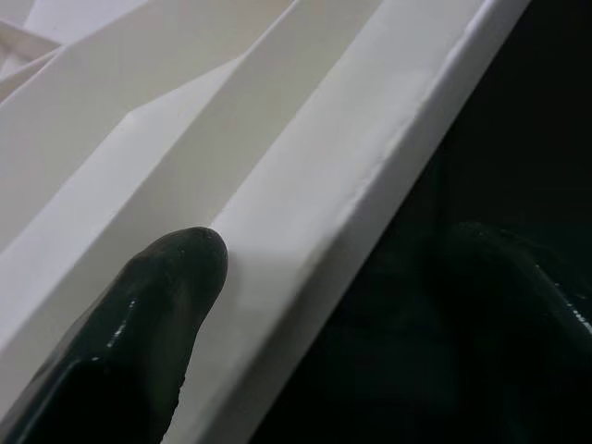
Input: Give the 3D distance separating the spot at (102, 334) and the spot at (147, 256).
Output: My estimate is 1.9 cm.
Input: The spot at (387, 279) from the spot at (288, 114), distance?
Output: My estimate is 6.6 cm.
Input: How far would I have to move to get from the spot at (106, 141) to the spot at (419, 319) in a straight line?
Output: Just about 14.5 cm.
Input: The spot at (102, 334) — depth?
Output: Close to 5.7 cm.
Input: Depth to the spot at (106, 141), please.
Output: The spot at (106, 141) sits about 16.0 cm away.
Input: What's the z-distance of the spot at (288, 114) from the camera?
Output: Around 12.8 cm.
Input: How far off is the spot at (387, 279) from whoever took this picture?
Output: It's 9.7 cm away.
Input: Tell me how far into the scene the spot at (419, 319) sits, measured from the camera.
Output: I'd estimate 9.1 cm.
